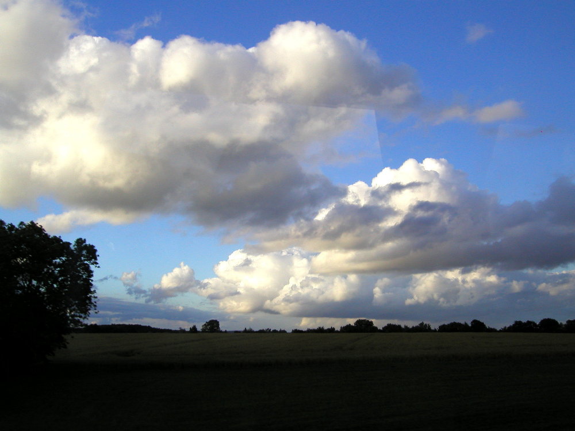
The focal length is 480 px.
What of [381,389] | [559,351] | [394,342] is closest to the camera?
[381,389]

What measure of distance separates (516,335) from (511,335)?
1194 millimetres

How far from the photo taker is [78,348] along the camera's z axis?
55.4m

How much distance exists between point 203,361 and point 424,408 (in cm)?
2372

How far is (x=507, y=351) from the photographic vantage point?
42719 mm

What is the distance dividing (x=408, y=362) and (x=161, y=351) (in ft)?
83.7

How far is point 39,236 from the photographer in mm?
35219

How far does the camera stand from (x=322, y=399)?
22.8m

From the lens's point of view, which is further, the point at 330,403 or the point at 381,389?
the point at 381,389

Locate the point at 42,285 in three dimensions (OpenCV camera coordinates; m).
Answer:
(-17.82, 5.12, 34.75)

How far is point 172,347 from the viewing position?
5409cm

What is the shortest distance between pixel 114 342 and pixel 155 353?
674 inches

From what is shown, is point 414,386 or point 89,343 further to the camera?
point 89,343

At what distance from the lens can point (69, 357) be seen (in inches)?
1759

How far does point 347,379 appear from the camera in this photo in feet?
96.8

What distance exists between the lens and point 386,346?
169 ft

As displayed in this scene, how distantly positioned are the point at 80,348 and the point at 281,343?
919 inches

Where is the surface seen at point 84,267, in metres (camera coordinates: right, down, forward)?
(-15.71, 4.03, 37.06)

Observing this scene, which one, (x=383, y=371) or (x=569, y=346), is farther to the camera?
(x=569, y=346)

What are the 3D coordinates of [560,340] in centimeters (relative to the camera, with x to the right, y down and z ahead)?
(3242, 1483, 5672)

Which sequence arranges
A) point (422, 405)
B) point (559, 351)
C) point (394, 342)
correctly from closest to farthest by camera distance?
point (422, 405), point (559, 351), point (394, 342)

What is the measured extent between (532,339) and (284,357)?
110 ft

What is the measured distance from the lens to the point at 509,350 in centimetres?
4378
